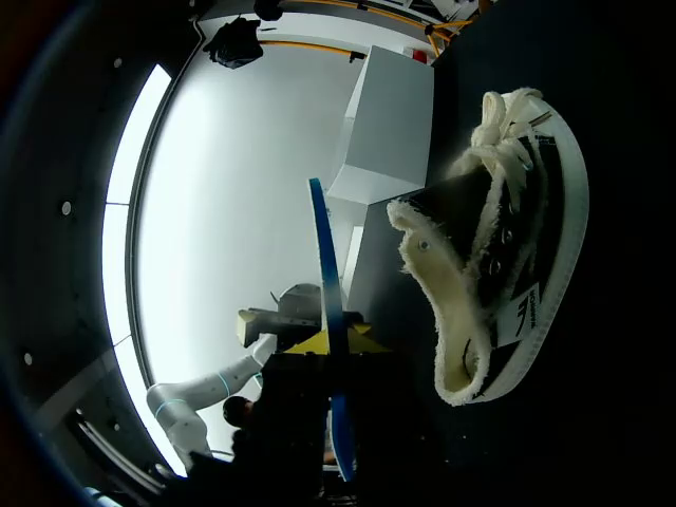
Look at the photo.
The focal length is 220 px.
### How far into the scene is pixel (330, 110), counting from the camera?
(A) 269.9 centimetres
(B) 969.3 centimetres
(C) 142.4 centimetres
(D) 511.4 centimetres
C

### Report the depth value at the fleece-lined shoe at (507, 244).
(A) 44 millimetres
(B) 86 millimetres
B

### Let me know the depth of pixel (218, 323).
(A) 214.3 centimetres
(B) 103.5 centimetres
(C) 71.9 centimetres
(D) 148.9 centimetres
D

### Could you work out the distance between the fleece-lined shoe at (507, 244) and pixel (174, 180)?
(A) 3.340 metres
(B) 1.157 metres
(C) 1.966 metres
C

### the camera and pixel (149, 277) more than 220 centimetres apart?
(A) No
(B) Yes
A

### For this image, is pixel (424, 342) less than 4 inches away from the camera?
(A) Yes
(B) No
B

